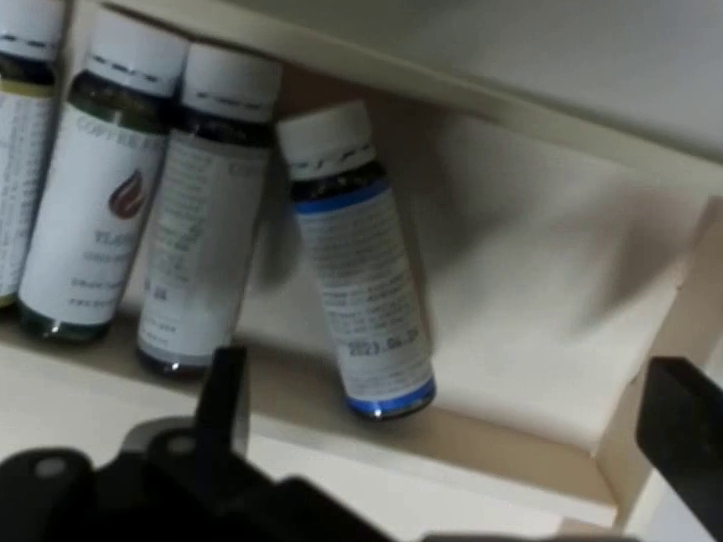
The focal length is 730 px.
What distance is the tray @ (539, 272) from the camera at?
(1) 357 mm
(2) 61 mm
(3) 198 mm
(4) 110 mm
3
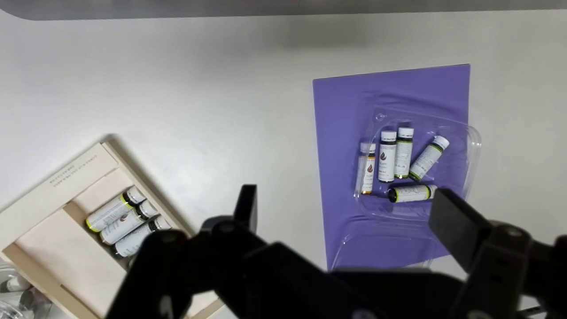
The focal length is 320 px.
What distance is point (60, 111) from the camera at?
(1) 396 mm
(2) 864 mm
1
